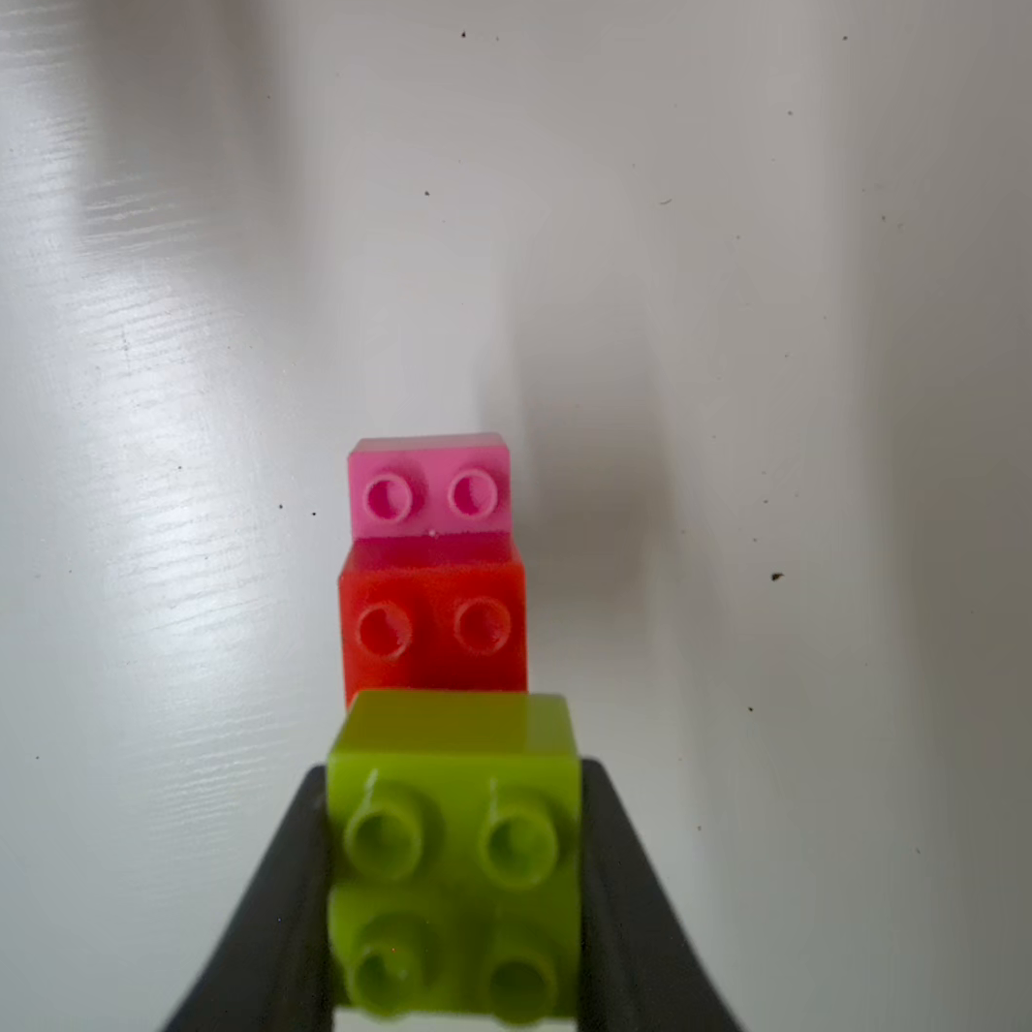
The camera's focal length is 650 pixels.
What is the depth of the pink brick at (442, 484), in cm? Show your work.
Actual size ~ 2.7 cm
Edge pixels: (350, 489), (509, 482)
Size in the image = sqrt((509 - 350)**2 + (489 - 482)**2) = 159 px
Distance from the camera = focal length * actual size / size in the image = 650 * 2.7 / 159 = 11.0 cm
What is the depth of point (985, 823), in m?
0.249
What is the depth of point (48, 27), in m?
0.200
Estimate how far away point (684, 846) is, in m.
0.246
